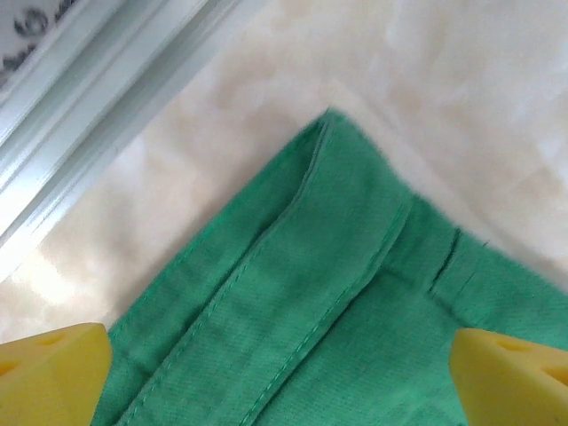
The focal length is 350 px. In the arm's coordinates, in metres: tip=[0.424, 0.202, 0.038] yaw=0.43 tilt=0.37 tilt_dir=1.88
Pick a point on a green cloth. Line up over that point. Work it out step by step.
Green cloth: at (312, 310)
Going straight down, the gripper lands at: (278, 318)
Offset right in the picture ≈ 0.011 m
Offset up in the picture ≈ 0.003 m
Picture right, in the arm's axes = (cos(yaw), sin(yaw)) = (cos(0.43), sin(0.43)) = (0.909, 0.417)
Picture up, in the arm's axes = (-sin(yaw), cos(yaw)) = (-0.417, 0.909)
Move = offset right · picture right + offset up · picture up = 0.011 · (0.909, 0.417) + 0.003 · (-0.417, 0.909) = (0.009, 0.007) m
New position = tip + move = (0.424, 0.202) + (0.009, 0.007) = (0.433, 0.209) m
Length of the move = √(0.009² + 0.007²) = 0.011 m
Lined up to begin with (within 0.02 m)? 0.011 < 0.02, so yes
